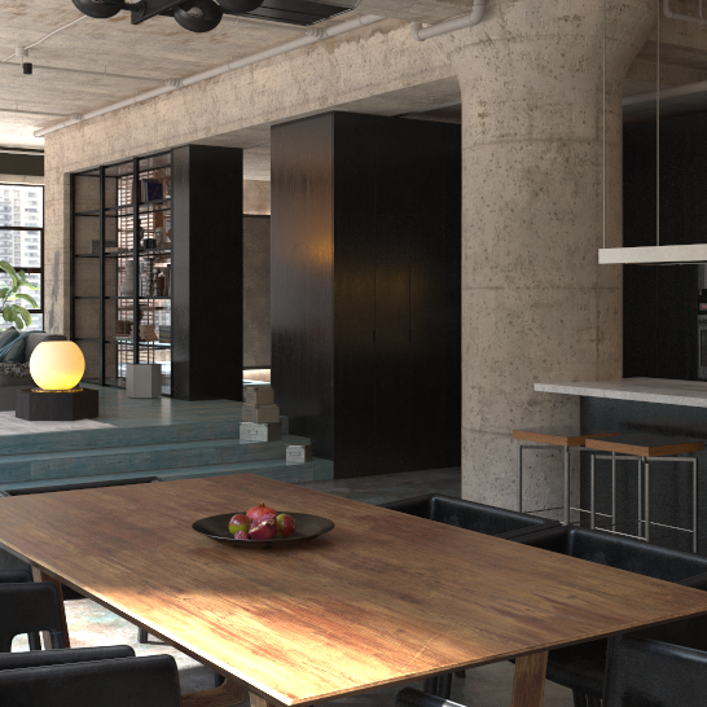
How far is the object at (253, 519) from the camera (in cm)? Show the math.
Edges: (229, 522), (277, 522)
Physical size ≈ 14.6 cm
Size in the image = 277 - 229 = 48 px
Focal length ≈ 1150 px
Distance = focal length × physical size / size in the image = 1150 × 14.6 / 48 = 349.8 cm
